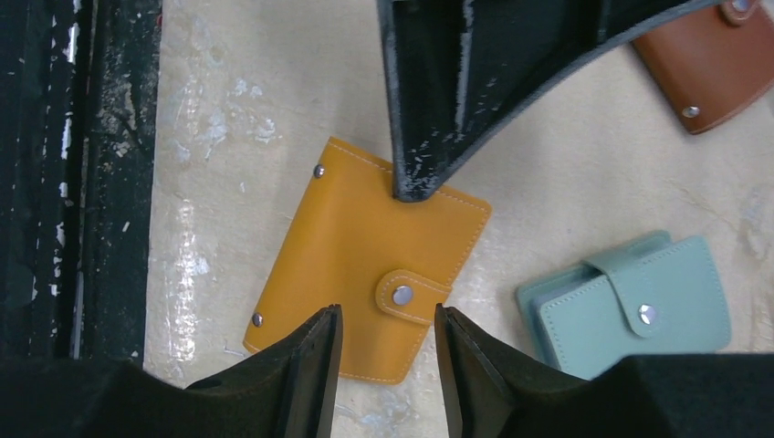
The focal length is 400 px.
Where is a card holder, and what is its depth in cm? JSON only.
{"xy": [374, 251], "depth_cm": 17.1}
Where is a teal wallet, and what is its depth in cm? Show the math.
Location: (635, 303)
Endpoints: (532, 337), (719, 280)
Apparent size = √((719 - 532)² + (337 - 280)²) = 195 px
True size ≈ 10.7 cm
Distance = focal length × true size / apparent size = 400 × 10.7 / 195 = 21.9 cm
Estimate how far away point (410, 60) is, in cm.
11.9
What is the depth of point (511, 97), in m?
0.132
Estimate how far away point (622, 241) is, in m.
0.237
